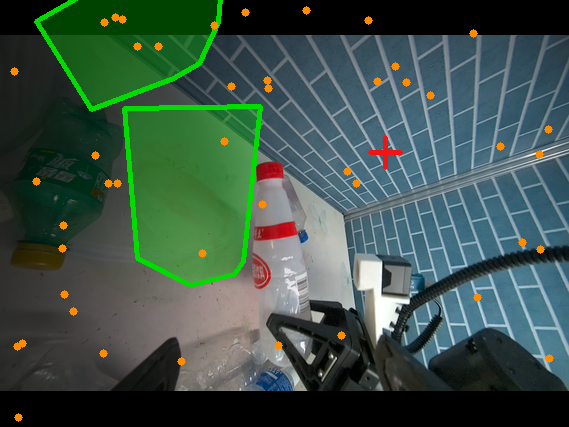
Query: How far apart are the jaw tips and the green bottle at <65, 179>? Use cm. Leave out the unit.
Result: 22.5
